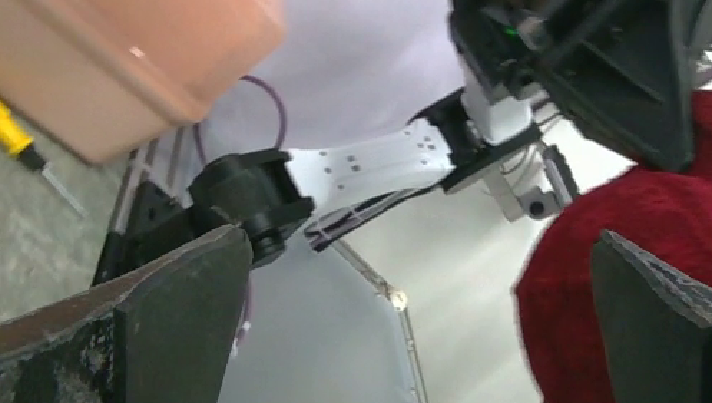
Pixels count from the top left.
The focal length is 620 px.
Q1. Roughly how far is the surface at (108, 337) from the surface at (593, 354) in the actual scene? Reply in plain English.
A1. The segment joining the surface at (108, 337) and the surface at (593, 354) has a length of 13.9cm.

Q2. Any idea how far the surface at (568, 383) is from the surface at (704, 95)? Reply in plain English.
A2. Measured in 3D, the distance from the surface at (568, 383) to the surface at (704, 95) is 13.8cm.

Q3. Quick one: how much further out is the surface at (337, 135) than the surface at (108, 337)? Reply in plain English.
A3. Compared with the surface at (108, 337), the surface at (337, 135) is farther from the lens by 73.9cm.

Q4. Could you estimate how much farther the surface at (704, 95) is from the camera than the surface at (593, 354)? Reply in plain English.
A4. The range offset of the surface at (704, 95) beyond the surface at (593, 354) is 6.0cm.

